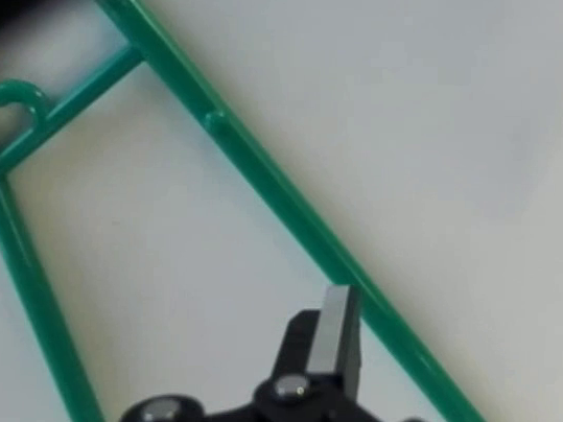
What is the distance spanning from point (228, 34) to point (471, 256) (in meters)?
0.089

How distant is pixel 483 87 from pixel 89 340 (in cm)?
13.1

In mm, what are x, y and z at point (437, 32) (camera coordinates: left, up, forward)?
(-41, 47, 186)

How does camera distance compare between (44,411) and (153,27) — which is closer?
(153,27)

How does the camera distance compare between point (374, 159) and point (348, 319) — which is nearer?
point (348, 319)

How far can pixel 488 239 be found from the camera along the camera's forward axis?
196 millimetres

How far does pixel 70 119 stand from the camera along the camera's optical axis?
0.204 m

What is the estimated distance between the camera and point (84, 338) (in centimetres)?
21.6

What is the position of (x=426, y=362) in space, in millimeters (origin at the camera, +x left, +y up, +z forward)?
(-42, -44, 204)

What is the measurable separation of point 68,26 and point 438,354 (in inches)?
5.27

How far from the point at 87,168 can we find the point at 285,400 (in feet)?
0.375

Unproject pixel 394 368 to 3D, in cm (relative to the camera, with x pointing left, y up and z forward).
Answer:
(-3.3, -4.6, 20.6)

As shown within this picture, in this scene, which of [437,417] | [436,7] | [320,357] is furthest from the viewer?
[437,417]

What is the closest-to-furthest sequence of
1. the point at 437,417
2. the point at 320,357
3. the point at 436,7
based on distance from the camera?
the point at 320,357 < the point at 436,7 < the point at 437,417

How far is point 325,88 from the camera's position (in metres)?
0.193

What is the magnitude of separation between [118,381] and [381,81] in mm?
114

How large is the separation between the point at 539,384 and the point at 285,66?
0.385 feet

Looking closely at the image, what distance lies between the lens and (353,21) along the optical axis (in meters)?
0.189

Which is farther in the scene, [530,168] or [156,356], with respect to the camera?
[156,356]

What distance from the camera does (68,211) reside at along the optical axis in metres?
0.209

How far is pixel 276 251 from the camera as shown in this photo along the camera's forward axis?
0.204 m

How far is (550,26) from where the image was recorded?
0.182m

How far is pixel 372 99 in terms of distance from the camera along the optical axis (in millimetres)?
192
